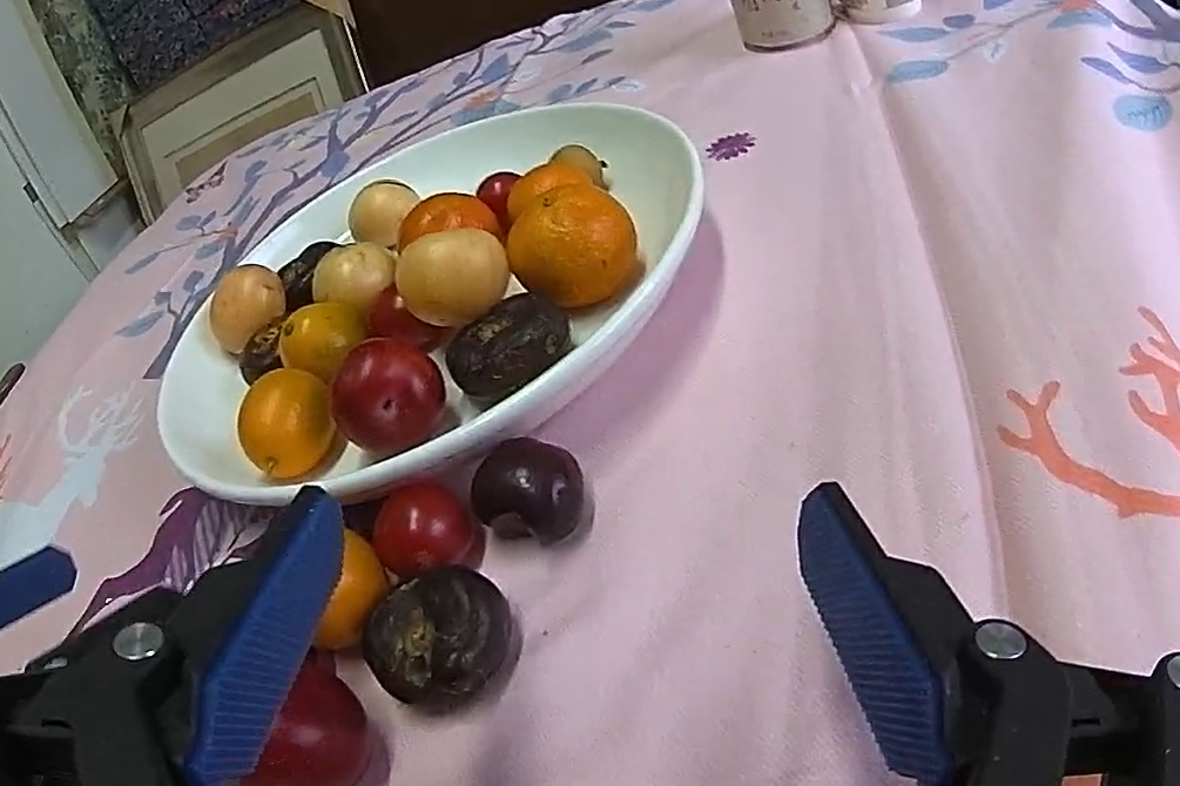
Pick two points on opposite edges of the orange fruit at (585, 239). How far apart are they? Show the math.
Physical size ≈ 4.5 cm
Opposite edges: (523, 286), (625, 210)
Apparent size = √((625 − 523)² + (286 − 210)²) = 127 px
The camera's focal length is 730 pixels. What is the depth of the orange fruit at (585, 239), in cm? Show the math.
Depth = focal length × physical size / apparent size = 730 × 4.5 / 127 = 25.9 cm
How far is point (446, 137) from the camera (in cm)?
40.1
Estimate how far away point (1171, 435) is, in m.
0.136
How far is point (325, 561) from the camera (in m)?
0.105
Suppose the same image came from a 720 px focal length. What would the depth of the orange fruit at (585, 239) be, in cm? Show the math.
Depth = focal length × physical size / apparent size = 720 × 4.5 / 127 = 25.5 cm
